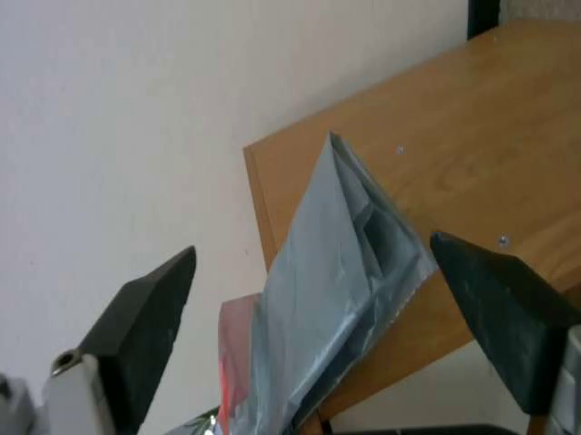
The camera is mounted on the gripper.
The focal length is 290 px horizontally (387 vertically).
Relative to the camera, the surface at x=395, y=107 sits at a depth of 383 millimeters.
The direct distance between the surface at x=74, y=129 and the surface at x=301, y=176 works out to 323 millimeters.
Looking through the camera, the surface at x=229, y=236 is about 519 millimeters away.
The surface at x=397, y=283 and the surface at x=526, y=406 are 79 millimeters apart.
